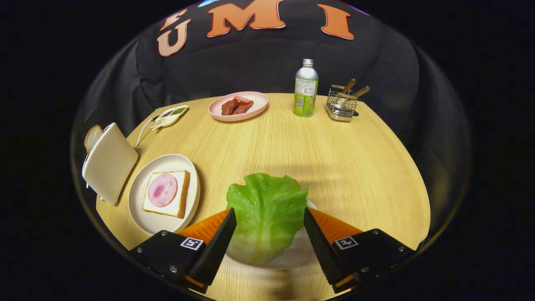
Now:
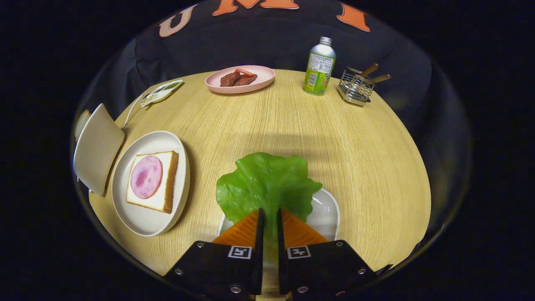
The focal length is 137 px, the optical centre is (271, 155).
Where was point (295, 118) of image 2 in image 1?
[285, 141]
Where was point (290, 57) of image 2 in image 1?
[282, 78]
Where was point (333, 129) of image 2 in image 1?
[318, 147]
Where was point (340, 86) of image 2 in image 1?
[327, 104]
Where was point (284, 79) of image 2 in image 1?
[277, 103]
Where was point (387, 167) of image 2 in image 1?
[372, 176]
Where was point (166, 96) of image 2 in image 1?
[174, 121]
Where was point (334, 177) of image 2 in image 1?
[317, 188]
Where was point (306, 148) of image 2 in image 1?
[293, 166]
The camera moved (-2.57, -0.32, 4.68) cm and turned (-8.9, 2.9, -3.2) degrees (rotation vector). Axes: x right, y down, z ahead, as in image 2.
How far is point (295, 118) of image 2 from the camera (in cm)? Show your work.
In image 1: (285, 141)
Lens distortion: too large to triangulate
Depth by eye ≈ 24.1 cm
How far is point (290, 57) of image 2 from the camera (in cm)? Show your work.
In image 1: (282, 78)
Lens distortion: too large to triangulate
Depth by eye ≈ 39.8 cm
